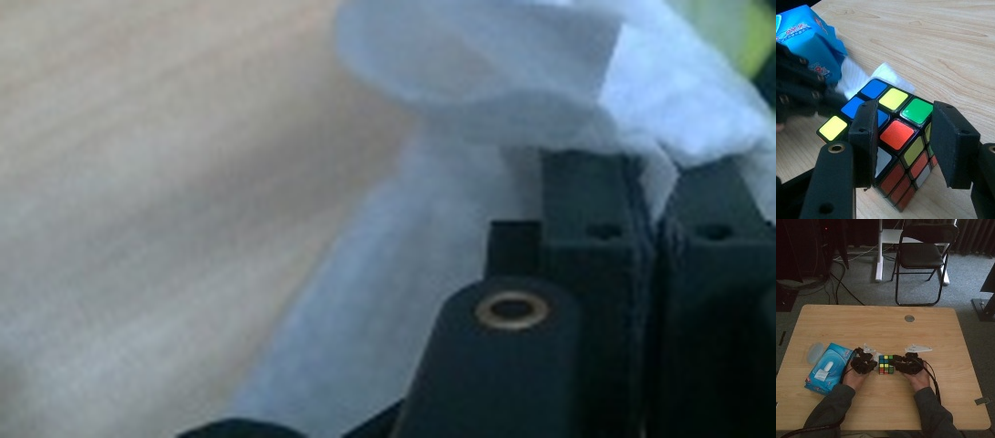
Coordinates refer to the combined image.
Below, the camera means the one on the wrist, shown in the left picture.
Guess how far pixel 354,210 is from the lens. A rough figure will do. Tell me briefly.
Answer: Looks like 127 mm.
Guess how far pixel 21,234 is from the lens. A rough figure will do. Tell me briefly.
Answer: Looks like 129 mm.
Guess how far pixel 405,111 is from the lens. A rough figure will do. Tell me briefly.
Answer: Looks like 133 mm.
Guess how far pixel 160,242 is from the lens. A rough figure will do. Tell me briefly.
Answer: Looks like 128 mm.
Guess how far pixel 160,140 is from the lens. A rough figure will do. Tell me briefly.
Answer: Looks like 133 mm.
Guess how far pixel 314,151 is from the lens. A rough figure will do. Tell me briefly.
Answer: Looks like 131 mm.
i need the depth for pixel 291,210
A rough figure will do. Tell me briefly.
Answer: It's roughly 128 mm from the lens.
